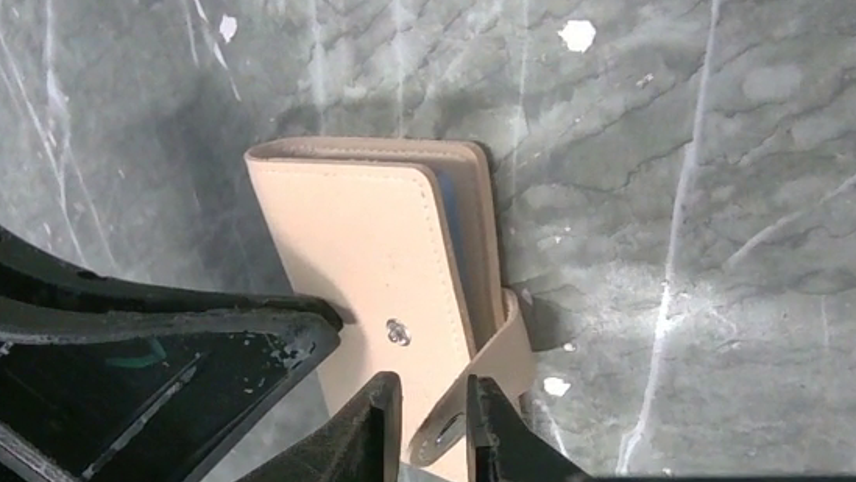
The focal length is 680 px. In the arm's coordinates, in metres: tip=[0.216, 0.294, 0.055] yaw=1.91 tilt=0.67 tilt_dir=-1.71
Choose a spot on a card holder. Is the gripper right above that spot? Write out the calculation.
Card holder: at (376, 203)
Going straight down, the gripper lands at: (540, 300)
Error right in the image ≈ -0.036 m
Error up in the image ≈ 0.027 m
Image right, in the arm's axes = (cos(yaw), sin(yaw)) = (cos(1.91), sin(1.91)) = (-0.333, 0.943)
Image up, in the arm's axes = (-sin(yaw), cos(yaw)) = (-0.943, -0.333)
Move = error right × image right + error up × image up = -0.036 × (-0.333, 0.943) + 0.027 × (-0.943, -0.333) = (-0.013, -0.043) m
New position = tip + move = (0.216, 0.294) + (-0.013, -0.043) = (0.203, 0.251) m
Distance to move = √((-0.013)² + (-0.043)²) = 0.045 m
Lined up (within 0.02 m)? 0.045 ≥ 0.02, so no
